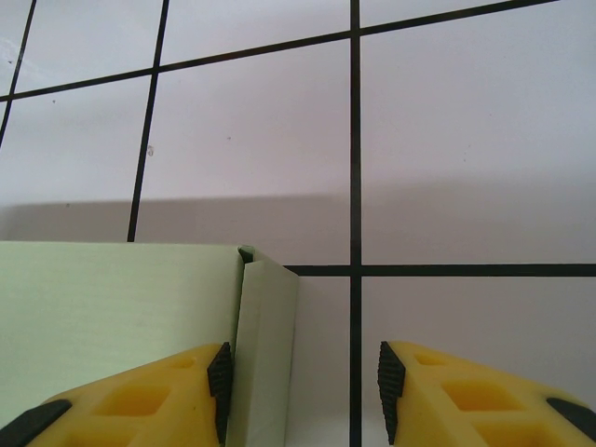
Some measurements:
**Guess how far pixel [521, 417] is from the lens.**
about 2.3 in

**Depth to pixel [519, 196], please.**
about 4.8 in

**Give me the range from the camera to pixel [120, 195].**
about 6.7 in

